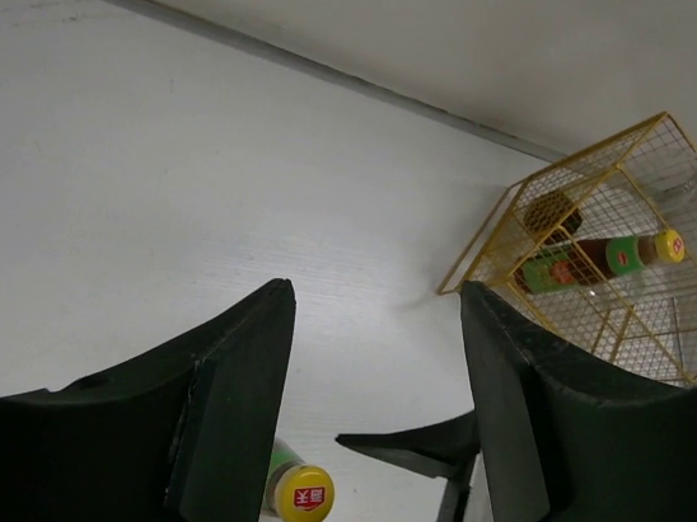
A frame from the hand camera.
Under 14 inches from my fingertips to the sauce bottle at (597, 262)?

No.

